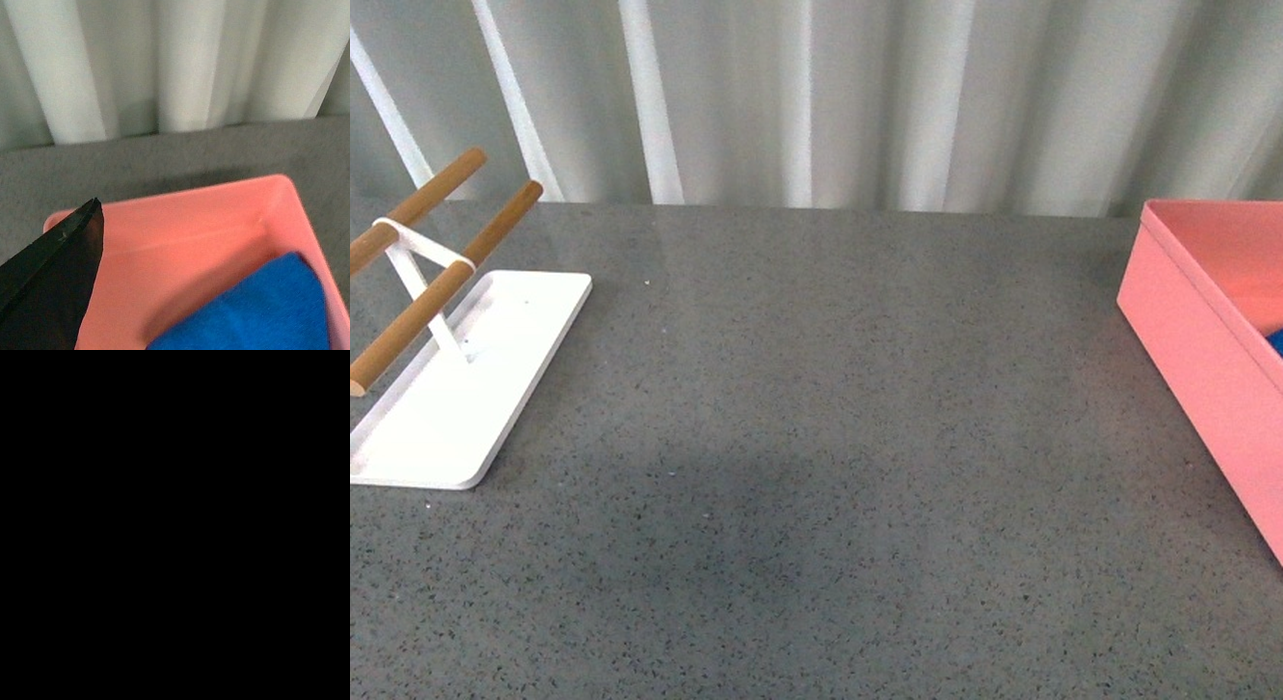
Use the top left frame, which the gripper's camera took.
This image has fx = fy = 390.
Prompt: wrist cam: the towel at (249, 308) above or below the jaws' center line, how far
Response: down 258 mm

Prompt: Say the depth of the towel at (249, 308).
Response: about 358 mm

